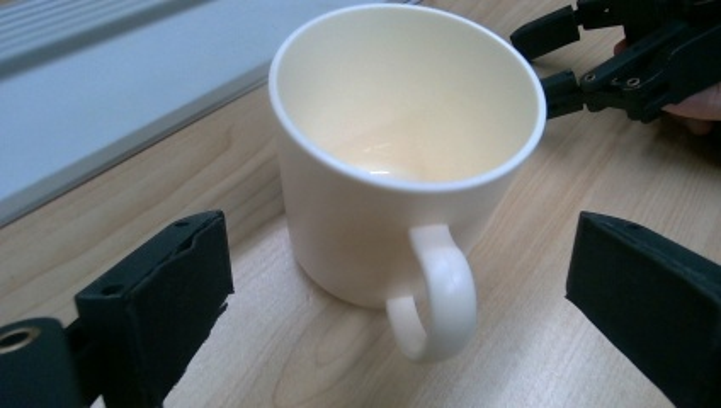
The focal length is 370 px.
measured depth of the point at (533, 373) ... 15.3 cm.
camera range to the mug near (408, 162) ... 18.2 cm.
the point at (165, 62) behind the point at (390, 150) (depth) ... 3.6 cm.
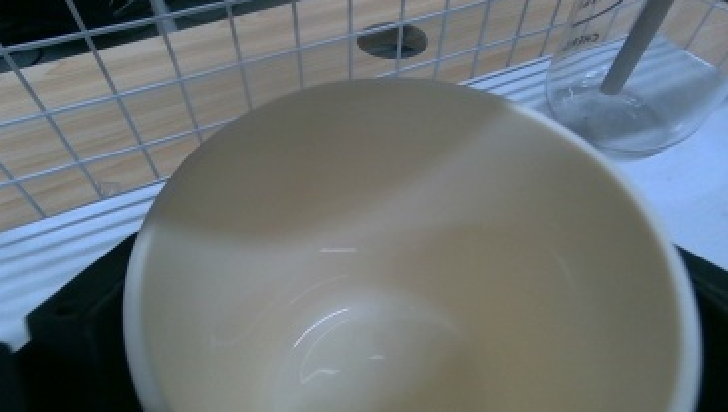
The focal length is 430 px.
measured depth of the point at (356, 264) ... 11.6 cm.
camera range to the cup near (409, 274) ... 11.7 cm.
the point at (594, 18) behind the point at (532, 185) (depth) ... 8.7 cm.
